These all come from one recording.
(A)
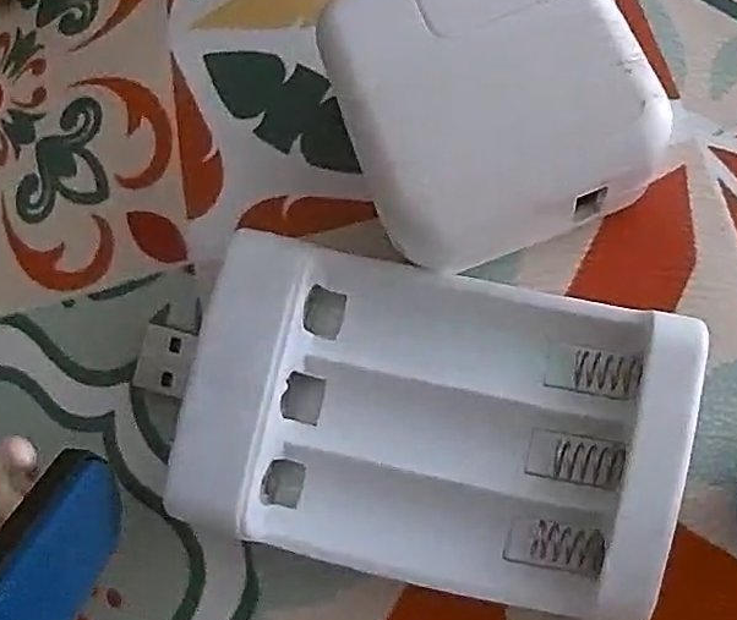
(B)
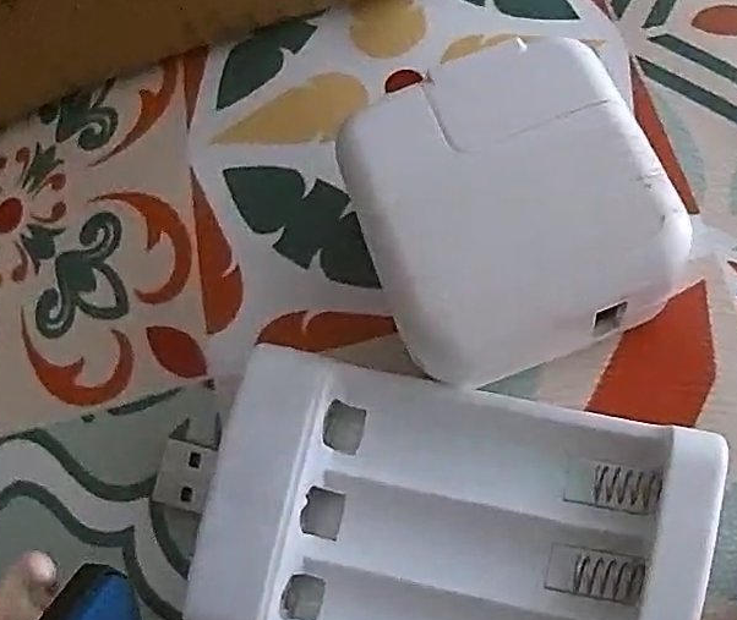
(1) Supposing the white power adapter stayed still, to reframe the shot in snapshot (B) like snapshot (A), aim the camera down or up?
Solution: Down
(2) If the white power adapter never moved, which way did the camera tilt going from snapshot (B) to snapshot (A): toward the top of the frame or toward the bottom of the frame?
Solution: Toward the bottom of the frame
